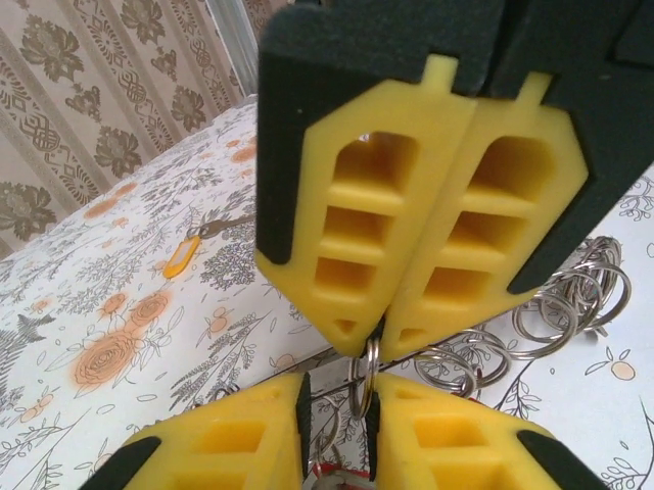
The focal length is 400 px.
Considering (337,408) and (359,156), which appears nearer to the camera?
(359,156)

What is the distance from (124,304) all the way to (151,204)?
0.540 ft

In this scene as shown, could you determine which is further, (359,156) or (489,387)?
(489,387)

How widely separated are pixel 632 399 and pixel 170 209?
15.33 inches

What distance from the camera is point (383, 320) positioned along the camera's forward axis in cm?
7.9

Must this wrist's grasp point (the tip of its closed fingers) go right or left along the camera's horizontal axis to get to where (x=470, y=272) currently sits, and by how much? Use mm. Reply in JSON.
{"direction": "right", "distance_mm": 24}

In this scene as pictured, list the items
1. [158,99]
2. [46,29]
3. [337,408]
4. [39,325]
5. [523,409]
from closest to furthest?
[523,409] → [337,408] → [39,325] → [46,29] → [158,99]

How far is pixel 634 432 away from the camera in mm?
142

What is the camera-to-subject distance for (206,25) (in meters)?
0.651

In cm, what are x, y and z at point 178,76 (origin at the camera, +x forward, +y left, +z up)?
(61.8, 23.8, 26.6)

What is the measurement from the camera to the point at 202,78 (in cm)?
65.7

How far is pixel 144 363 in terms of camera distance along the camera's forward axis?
23.9 cm

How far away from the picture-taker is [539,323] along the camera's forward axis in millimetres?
184

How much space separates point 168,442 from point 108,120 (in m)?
0.588

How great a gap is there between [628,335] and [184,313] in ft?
0.809

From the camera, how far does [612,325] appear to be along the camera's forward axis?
0.578 ft

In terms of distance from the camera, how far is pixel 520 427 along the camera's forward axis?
0.212ft

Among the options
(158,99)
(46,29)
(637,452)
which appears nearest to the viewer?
(637,452)

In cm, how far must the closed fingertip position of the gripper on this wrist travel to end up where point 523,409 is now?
10.5

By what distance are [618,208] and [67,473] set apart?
32.9 cm

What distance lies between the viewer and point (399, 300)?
7.3cm

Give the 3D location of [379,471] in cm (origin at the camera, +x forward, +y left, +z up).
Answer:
(7.2, -0.9, -4.1)

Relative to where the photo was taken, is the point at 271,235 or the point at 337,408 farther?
the point at 337,408

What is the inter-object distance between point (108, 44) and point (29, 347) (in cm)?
42.7

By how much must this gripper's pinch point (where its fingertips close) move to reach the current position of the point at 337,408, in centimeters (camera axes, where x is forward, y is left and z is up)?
(8.8, -0.2, -4.0)

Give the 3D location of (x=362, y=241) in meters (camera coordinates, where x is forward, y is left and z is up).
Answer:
(0.063, -0.005, 0.001)

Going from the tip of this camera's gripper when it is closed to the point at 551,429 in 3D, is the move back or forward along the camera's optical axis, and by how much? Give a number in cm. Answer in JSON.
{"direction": "forward", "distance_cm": 5.7}
